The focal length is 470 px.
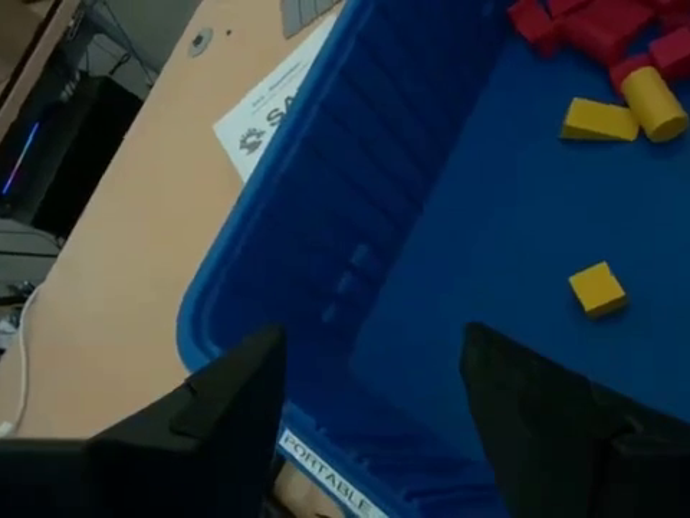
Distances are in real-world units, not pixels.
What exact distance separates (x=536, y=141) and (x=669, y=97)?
0.112m

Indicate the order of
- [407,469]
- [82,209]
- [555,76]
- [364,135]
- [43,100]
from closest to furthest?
[407,469] → [364,135] → [555,76] → [82,209] → [43,100]

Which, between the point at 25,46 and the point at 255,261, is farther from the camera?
the point at 25,46

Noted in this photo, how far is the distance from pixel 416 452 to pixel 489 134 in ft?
1.094

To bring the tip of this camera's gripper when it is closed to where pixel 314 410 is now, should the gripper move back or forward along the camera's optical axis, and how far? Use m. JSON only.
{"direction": "forward", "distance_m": 0.182}

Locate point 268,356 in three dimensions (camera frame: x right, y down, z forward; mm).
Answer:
(-14, 18, 85)

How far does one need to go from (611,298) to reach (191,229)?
580 millimetres

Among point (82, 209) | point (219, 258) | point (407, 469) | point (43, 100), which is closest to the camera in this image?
point (407, 469)

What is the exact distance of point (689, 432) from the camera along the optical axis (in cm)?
6.1

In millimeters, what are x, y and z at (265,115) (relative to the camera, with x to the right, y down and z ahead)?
(-122, -218, 707)

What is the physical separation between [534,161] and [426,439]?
0.281 m

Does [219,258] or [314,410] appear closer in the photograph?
[314,410]

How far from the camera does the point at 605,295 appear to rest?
35.8 cm

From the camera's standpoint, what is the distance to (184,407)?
0.065 m

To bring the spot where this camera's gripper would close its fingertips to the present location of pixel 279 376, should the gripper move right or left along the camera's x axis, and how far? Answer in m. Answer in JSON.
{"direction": "left", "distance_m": 0.021}

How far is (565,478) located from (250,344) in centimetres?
5.8

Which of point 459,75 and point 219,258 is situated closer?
point 219,258

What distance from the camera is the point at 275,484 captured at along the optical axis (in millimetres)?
493

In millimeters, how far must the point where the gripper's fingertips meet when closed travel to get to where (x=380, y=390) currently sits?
365

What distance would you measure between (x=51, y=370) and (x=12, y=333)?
5.654 feet

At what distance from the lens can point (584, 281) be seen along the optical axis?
36.9cm

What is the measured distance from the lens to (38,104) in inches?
76.56

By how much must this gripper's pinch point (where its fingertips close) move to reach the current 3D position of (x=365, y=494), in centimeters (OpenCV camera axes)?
(0.2, 9.4, 11.4)

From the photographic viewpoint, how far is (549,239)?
0.422 m

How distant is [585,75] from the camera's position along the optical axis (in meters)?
0.459

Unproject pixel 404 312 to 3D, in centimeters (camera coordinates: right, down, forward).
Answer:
(6.0, 5.5, 47.4)

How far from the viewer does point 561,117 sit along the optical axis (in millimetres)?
458
